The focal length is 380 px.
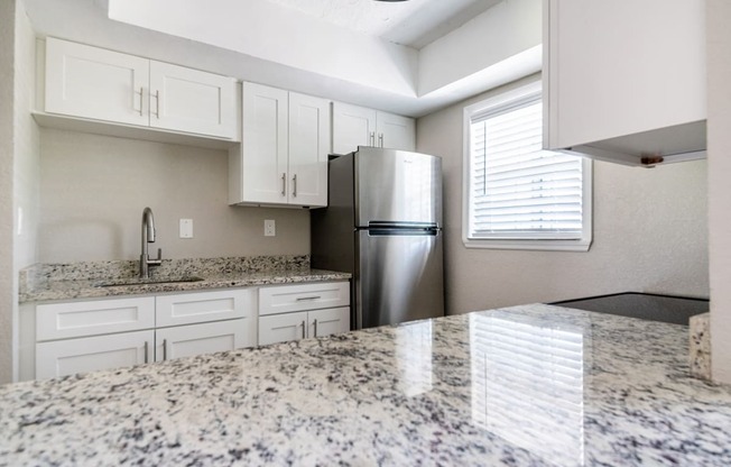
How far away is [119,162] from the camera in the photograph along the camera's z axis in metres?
2.30

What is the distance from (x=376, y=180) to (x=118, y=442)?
214cm

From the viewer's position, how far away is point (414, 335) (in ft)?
2.92

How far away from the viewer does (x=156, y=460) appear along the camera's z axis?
39 centimetres

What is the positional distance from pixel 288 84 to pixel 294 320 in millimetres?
1495

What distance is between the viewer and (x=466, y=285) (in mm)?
2707

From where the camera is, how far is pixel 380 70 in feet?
8.27

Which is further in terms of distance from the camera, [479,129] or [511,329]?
[479,129]

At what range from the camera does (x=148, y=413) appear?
50 centimetres

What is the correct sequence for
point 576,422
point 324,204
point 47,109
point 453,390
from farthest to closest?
point 324,204
point 47,109
point 453,390
point 576,422

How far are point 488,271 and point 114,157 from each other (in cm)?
245

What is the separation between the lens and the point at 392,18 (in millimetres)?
2285

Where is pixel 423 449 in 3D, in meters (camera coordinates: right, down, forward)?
(0.06, 0.24, 0.42)

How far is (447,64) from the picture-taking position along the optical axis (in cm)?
246

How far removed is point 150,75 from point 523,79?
7.09ft

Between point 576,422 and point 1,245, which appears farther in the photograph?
point 1,245

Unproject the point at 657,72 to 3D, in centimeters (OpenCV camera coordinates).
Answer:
(54, -30, 71)

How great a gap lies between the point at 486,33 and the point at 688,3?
5.51 ft

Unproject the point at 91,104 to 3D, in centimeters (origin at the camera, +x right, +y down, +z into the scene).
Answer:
(-139, -65, 194)

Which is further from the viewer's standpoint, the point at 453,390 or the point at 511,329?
the point at 511,329

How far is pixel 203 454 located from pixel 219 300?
1.80m

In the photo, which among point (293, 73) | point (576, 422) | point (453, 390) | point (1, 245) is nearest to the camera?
point (576, 422)

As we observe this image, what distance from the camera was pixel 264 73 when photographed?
229 cm
